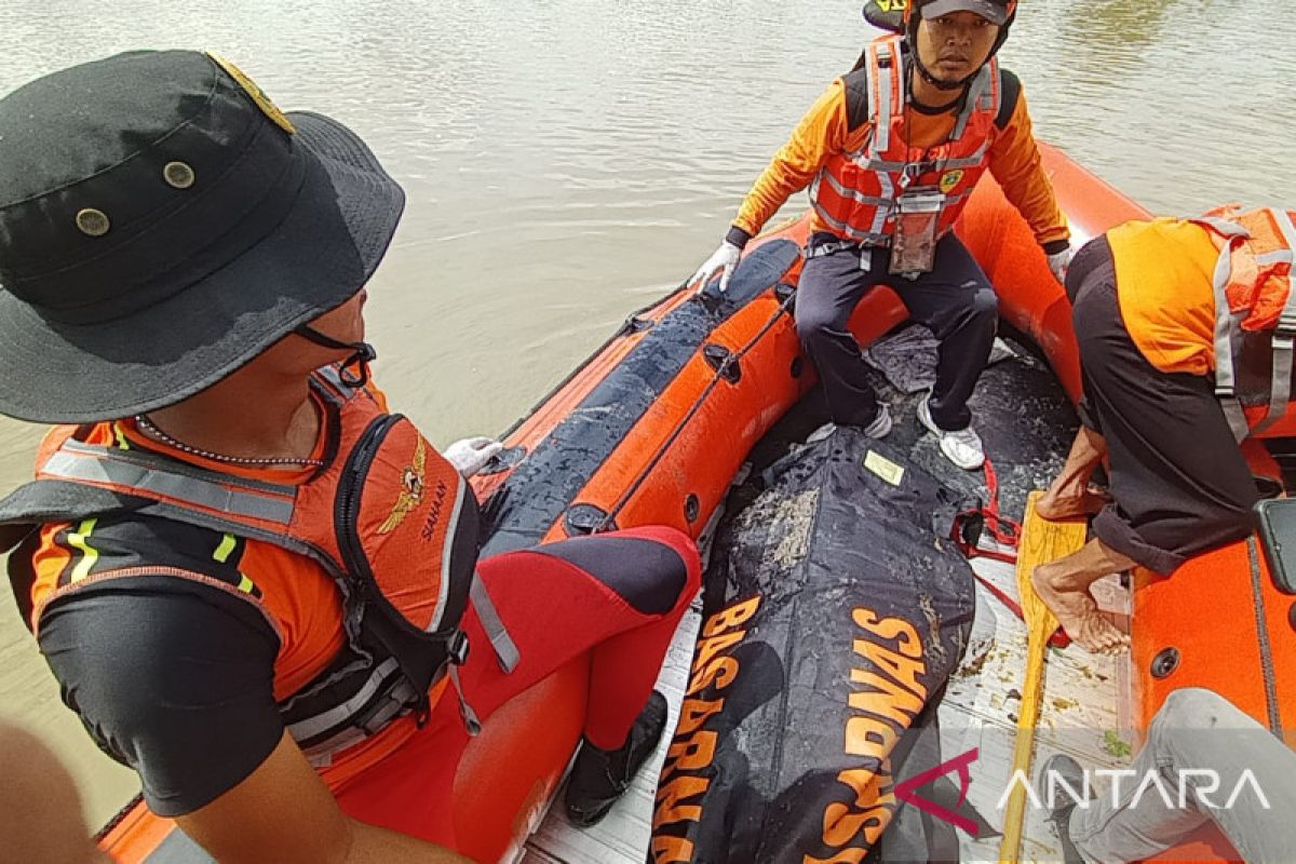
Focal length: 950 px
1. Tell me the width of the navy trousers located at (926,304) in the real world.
It measures about 0.46 m.
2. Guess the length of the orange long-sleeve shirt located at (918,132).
About 0.69 m.
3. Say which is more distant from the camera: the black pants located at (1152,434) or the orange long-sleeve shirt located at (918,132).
The orange long-sleeve shirt lies farther out.
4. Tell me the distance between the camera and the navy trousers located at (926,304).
Estimated at 2.53 m.
